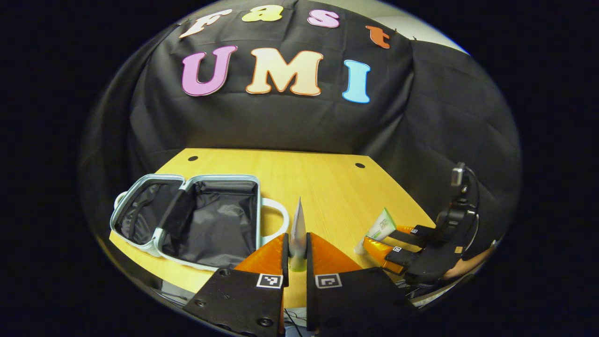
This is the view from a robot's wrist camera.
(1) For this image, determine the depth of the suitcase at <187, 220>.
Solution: roughly 29.0cm
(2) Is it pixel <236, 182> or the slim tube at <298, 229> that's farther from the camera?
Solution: pixel <236, 182>
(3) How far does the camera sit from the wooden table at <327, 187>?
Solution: roughly 53.3cm
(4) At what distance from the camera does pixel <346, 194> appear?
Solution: roughly 51.0cm
